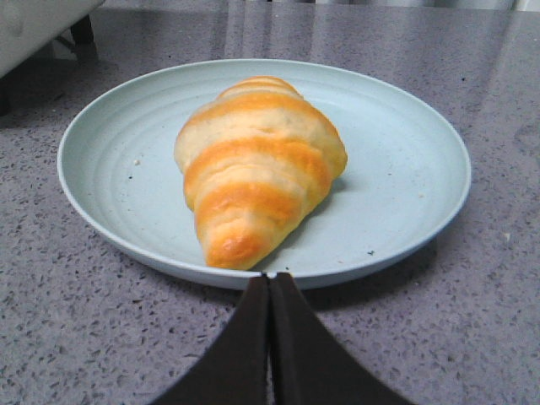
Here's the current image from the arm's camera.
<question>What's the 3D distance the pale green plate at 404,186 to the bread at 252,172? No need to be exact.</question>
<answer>9 cm</answer>
